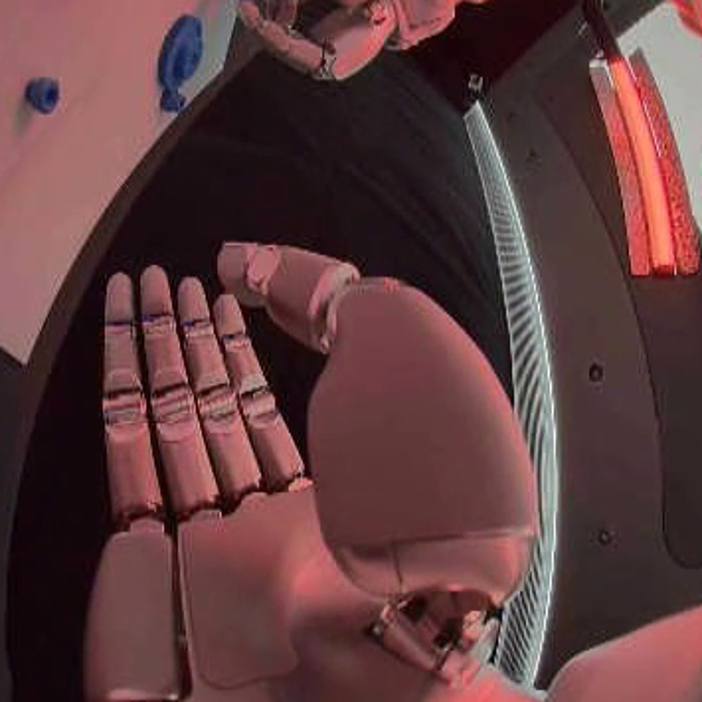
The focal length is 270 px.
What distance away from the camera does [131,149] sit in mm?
158

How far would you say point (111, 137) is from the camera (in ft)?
0.399

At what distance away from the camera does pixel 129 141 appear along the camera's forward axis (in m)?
0.149

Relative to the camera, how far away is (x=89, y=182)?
11.9 centimetres
